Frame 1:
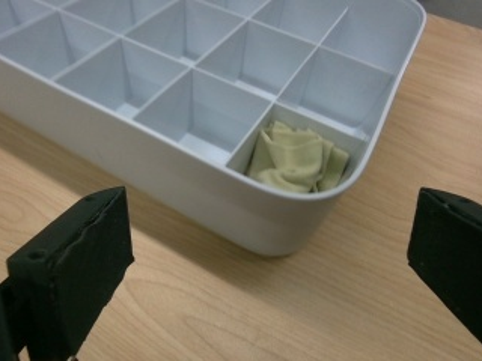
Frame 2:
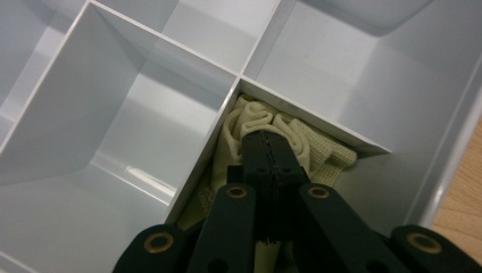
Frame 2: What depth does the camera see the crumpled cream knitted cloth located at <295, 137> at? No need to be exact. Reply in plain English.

It's 9 cm away.

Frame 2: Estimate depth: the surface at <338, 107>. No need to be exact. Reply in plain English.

Estimated at 14 cm.

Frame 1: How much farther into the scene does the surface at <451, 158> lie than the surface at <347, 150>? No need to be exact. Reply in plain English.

Around 7 cm deeper.

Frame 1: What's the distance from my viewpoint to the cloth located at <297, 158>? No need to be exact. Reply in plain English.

It's roughly 19 cm from the lens.

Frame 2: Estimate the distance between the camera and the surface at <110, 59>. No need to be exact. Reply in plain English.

The camera is 11 cm from the surface at <110, 59>.

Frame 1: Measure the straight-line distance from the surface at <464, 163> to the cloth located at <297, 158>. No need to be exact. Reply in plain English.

Around 16 cm, point to point.

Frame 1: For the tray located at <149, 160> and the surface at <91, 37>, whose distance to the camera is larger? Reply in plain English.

Looks like the surface at <91, 37>.

